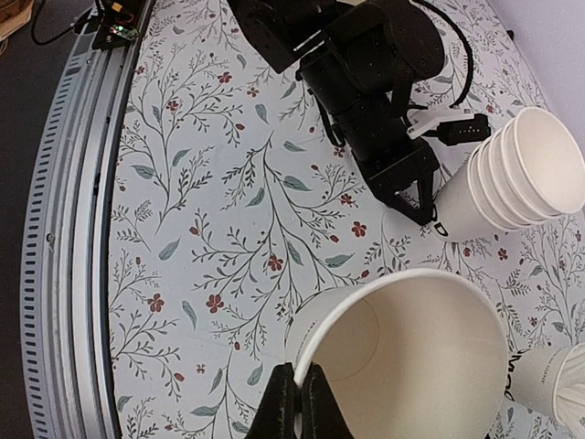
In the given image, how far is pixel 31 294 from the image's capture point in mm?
274

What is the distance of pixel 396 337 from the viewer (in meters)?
0.165

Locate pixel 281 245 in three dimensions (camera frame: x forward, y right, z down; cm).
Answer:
(31.8, -1.2, 2.9)

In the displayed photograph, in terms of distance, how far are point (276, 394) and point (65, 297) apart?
331mm

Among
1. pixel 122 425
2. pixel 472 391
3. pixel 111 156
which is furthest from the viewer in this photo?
pixel 111 156

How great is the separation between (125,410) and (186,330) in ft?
0.393

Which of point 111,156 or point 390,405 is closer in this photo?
point 390,405

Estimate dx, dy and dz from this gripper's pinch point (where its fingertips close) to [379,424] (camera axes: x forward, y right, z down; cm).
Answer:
(3.3, 4.1, 5.0)

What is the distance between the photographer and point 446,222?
1.004 feet

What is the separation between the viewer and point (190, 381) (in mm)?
272

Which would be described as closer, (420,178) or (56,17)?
(420,178)

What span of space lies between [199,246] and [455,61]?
0.477 m

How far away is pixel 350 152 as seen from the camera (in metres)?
0.354

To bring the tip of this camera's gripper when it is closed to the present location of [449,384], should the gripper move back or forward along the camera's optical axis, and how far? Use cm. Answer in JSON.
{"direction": "forward", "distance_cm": 2.6}

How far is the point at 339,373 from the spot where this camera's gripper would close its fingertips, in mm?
103

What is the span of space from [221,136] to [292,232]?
5.49 inches

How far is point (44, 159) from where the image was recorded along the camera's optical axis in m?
0.321

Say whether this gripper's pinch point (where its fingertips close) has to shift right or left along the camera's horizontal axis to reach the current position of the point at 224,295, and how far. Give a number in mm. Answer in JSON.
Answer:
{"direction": "left", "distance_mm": 70}

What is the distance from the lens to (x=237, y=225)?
32.0 cm

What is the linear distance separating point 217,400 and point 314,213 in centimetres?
22.0

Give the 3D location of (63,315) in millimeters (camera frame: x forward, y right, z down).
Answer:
(274, -260, 110)

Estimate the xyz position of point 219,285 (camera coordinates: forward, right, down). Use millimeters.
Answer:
(302, -74, 69)

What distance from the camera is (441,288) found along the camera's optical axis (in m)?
0.110

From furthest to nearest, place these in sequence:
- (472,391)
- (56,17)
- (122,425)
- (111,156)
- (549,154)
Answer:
(56,17) → (111,156) → (122,425) → (549,154) → (472,391)

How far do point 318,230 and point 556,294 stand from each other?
0.362 metres

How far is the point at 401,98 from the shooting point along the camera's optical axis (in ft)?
0.674

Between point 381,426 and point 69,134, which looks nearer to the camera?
point 381,426
